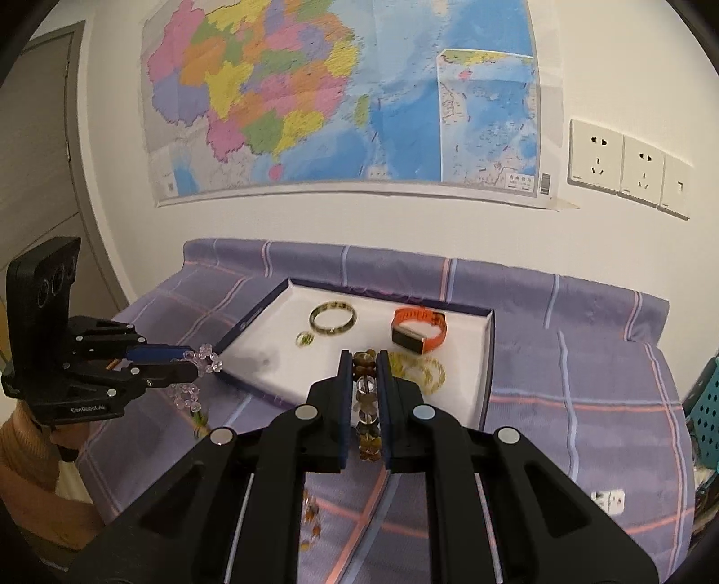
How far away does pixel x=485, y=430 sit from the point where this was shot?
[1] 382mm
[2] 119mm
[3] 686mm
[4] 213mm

4

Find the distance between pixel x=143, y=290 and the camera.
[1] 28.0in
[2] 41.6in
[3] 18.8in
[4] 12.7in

2

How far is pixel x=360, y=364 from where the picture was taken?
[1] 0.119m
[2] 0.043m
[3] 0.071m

1

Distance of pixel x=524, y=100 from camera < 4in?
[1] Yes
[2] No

2

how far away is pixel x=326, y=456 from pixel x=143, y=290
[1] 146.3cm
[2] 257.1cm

1

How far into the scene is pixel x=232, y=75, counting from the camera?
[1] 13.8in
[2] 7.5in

1

